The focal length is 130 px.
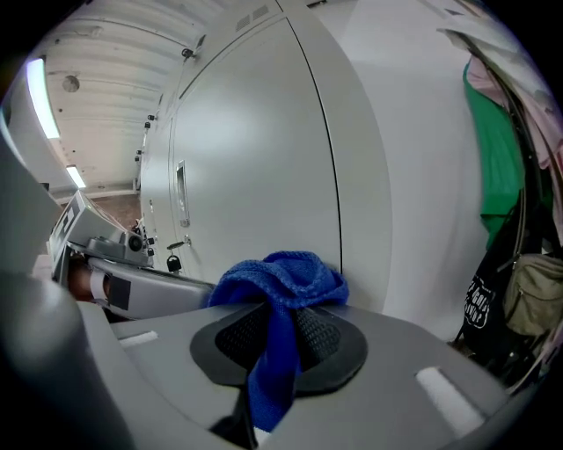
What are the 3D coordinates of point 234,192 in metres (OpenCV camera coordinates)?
(-0.044, -0.034, 0.120)

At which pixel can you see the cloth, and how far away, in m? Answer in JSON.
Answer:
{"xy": [282, 281], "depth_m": 0.085}

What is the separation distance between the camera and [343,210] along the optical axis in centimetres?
7.6

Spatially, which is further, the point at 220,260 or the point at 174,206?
the point at 174,206

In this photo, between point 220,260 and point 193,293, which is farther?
point 220,260

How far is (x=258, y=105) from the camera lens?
91 mm

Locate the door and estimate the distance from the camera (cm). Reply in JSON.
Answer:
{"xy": [254, 157], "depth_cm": 10.2}

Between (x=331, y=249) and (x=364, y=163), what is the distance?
57mm

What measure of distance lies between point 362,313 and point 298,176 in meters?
0.096

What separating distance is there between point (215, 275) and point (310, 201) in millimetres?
160

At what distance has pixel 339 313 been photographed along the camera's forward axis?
0.067 m

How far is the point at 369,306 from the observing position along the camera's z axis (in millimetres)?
75

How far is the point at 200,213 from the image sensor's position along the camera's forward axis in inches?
6.26

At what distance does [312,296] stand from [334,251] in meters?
0.033

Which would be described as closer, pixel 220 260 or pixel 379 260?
pixel 379 260

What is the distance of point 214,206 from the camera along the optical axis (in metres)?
0.140

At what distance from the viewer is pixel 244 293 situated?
0.094 meters

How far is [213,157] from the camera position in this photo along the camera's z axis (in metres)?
0.130

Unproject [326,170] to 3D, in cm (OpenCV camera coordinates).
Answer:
(2.9, -3.5, 7.7)
